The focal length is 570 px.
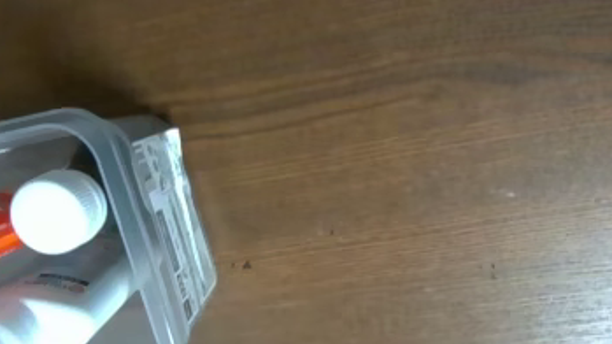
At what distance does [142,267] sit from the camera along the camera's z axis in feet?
0.803

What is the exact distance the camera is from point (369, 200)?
0.319 m

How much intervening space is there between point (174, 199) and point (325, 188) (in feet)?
0.272

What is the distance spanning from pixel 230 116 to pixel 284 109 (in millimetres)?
31

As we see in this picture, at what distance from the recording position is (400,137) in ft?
1.015

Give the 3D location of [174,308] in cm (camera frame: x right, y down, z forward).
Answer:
(-6.0, 6.2, 26.0)

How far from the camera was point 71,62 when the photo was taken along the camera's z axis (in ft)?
1.071

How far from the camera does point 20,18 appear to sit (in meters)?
0.326

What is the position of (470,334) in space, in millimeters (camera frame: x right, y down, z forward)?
(97, 96, 326)

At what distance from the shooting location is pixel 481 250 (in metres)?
0.316

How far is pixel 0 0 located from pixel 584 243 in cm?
35.0

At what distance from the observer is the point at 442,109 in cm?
30.3

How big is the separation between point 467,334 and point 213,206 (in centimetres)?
16.7

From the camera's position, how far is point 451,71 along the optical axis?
0.299 meters

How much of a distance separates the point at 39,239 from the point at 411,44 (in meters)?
0.198

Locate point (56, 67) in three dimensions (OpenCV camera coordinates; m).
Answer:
(-0.139, -0.058, 0.328)

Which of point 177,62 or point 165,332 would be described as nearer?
point 165,332

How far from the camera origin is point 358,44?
0.303 meters

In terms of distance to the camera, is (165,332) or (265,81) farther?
(265,81)

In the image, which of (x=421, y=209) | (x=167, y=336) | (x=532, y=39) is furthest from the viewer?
(x=421, y=209)

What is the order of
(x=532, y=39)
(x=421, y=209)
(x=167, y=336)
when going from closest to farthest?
1. (x=167, y=336)
2. (x=532, y=39)
3. (x=421, y=209)

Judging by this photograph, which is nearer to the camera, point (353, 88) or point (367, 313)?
point (353, 88)

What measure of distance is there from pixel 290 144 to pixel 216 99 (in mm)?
48
